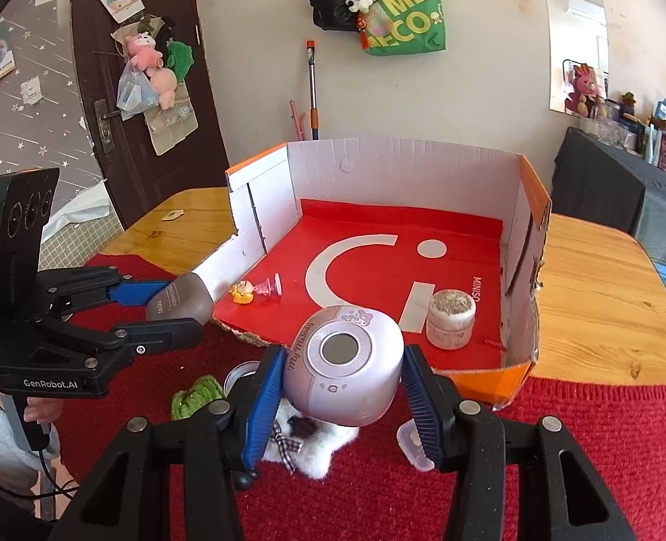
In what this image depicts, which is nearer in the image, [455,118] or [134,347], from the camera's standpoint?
[134,347]

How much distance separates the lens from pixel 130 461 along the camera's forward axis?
0.05 m

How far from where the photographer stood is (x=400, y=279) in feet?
0.88

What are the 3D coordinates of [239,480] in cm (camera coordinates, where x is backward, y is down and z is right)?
(-12.7, 12.0, -5.5)

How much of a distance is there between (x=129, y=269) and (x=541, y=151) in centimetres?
142.3

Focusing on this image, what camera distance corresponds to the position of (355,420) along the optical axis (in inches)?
3.71

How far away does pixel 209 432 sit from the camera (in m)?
0.06

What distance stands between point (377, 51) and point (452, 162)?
95.3cm

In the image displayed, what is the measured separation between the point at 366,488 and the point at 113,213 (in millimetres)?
1337

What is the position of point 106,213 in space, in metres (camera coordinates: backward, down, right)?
(-0.924, -0.244, -0.956)

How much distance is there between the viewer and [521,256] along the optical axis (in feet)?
0.67

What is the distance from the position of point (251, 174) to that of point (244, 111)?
4.608 feet

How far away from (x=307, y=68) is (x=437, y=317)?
1.36 metres

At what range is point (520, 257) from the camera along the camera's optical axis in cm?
20.6

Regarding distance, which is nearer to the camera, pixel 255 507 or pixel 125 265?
pixel 255 507

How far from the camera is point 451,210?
0.30m

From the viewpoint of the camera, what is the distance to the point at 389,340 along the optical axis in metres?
0.11

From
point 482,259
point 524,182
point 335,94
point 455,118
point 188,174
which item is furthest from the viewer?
point 188,174

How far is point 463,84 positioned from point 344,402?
49.62 inches

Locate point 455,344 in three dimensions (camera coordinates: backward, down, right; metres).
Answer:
(-0.187, 0.052, 0.086)

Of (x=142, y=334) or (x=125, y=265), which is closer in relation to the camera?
(x=142, y=334)

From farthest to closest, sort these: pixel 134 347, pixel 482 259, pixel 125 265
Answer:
pixel 125 265 → pixel 482 259 → pixel 134 347

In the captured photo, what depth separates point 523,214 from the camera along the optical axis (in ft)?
0.69
